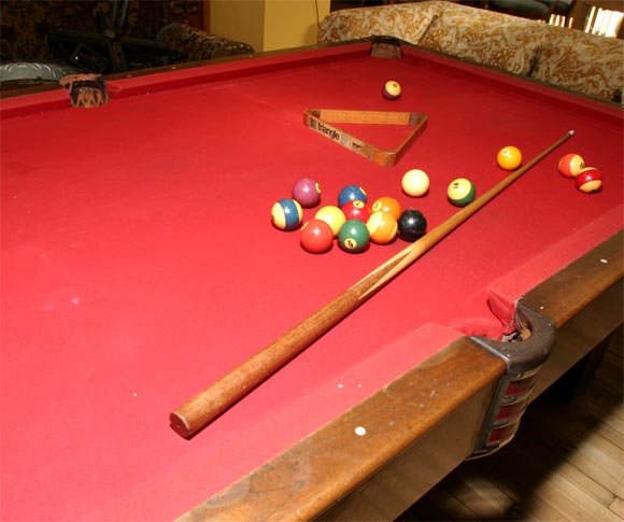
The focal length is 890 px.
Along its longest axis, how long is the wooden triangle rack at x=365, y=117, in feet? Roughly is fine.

Around 1 ft.

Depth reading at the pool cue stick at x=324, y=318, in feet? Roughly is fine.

Around 5 ft.

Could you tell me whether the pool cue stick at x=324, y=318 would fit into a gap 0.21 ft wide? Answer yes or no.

Yes.

